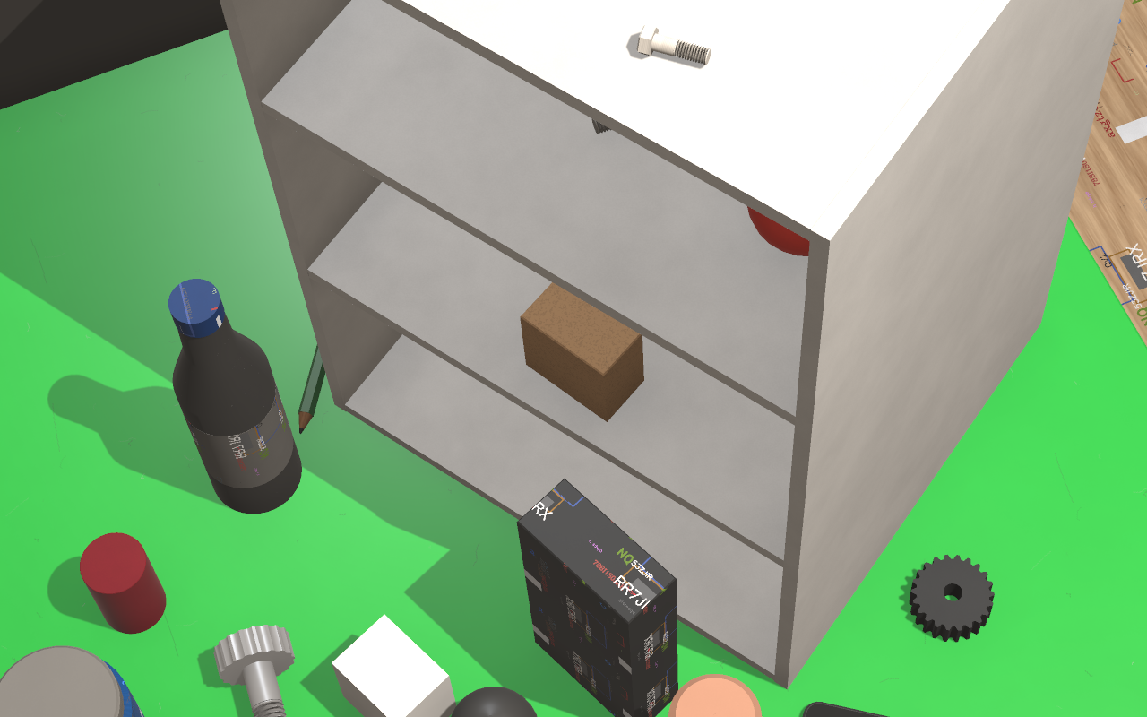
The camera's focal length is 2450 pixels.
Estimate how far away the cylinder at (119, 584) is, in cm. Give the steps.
Physical size ≈ 4.0 cm
Endpoints: (93, 598), (152, 568)
Size in the image = √((152 − 93)² + (598 − 568)²) = 66 px
Distance from the camera = focal length × physical size ÷ size in the image = 2450 × 4.0 ÷ 66 = 148.5 cm
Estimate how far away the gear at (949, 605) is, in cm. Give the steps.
Physical size ≈ 5.4 cm
Endpoints: (943, 640), (959, 557)
Size in the image = √((959 − 943)² + (640 − 557)²) = 85 px
Distance from the camera = focal length × physical size ÷ size in the image = 2450 × 5.4 ÷ 85 = 155.6 cm
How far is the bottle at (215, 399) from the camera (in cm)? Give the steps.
Physical size ≈ 5.9 cm
Endpoints: (182, 411), (274, 380)
Size in the image = √((274 − 182)² + (411 − 380)²) = 97 px
Distance from the camera = focal length × physical size ÷ size in the image = 2450 × 5.9 ÷ 97 = 149.0 cm
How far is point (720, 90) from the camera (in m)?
1.09
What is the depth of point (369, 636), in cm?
150.1
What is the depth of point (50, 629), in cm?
157.5
